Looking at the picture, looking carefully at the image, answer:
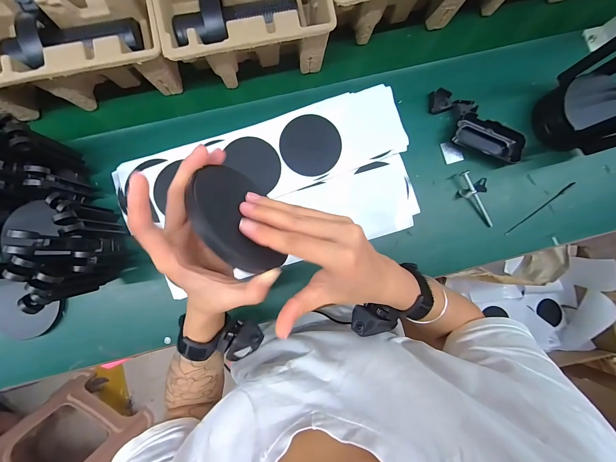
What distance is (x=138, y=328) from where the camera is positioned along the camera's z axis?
441 millimetres

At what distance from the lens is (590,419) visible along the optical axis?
0.639 feet

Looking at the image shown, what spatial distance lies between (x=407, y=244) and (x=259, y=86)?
1.210 ft

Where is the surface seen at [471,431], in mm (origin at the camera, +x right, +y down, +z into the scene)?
(117, 144, 201)

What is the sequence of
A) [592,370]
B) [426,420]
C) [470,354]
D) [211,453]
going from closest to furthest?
[426,420] → [211,453] → [470,354] → [592,370]

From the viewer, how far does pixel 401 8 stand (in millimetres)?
450

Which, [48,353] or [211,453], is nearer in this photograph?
[211,453]

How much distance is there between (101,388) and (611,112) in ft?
5.35

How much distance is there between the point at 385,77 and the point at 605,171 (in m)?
0.41

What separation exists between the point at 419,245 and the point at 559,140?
29.9cm

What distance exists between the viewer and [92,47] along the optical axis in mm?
352

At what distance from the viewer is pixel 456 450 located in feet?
0.64

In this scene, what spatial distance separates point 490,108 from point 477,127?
0.04 metres

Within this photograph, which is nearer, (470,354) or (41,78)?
(470,354)

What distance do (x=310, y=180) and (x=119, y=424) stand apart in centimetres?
122.9

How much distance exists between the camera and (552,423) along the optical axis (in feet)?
0.64

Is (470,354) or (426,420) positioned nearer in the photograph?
(426,420)

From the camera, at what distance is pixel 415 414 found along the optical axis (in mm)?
218

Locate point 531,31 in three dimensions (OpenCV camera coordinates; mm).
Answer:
(459, -411, 574)

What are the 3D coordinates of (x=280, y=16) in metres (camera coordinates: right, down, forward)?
(-0.035, -0.278, 0.361)

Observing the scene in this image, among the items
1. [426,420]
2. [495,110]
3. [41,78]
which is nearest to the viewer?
[426,420]

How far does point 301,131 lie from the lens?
0.43 metres

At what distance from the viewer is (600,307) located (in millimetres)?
863
